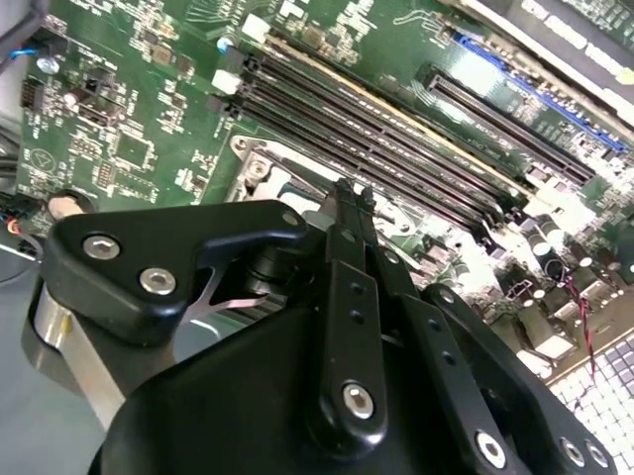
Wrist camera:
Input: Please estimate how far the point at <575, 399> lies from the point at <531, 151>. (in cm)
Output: roughly 13.5cm
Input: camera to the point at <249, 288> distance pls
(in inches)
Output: About 4.2in from the camera.
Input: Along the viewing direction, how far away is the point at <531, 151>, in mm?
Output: Somewhere near 170mm.
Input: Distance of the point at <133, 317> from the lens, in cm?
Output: The camera is 6.7cm from the point at <133, 317>.
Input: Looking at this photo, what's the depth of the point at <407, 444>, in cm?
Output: 6.7cm.
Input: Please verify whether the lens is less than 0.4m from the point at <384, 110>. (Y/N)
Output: Y
